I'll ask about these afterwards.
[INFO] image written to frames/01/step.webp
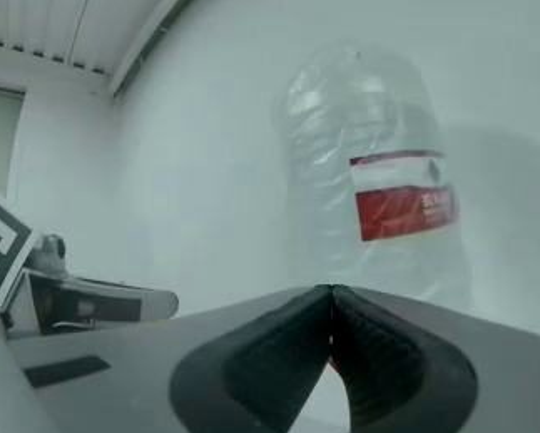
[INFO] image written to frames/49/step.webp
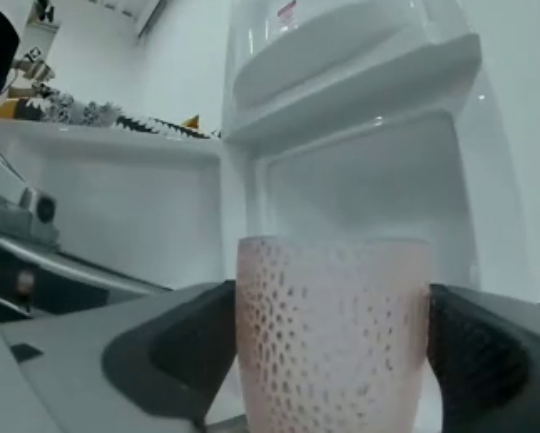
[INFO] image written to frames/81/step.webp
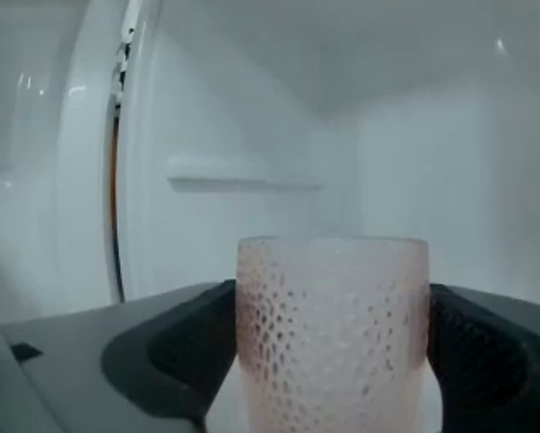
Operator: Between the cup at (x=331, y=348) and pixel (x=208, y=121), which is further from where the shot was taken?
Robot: pixel (x=208, y=121)
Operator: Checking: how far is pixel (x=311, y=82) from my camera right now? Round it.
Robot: about 20 cm
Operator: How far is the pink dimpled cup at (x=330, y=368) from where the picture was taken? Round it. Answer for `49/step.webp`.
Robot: about 7 cm
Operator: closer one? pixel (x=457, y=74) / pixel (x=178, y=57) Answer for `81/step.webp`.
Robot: pixel (x=457, y=74)
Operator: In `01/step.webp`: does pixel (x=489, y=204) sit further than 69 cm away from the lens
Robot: nope
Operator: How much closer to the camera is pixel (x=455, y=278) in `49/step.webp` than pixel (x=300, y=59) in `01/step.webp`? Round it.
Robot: 42 cm
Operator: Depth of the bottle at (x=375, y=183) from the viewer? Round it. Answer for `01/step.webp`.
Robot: about 27 cm
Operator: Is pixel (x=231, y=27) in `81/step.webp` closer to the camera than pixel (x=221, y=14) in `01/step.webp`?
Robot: yep
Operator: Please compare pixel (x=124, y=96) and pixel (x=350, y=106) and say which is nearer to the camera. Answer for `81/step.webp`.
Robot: pixel (x=124, y=96)
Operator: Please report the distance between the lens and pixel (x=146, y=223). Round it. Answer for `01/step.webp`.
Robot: about 165 cm
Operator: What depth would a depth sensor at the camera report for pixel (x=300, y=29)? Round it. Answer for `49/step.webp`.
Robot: about 17 cm
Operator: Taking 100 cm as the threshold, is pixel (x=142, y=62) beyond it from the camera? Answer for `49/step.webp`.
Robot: yep
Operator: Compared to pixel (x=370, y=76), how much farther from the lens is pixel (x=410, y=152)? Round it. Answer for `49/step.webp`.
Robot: about 14 cm
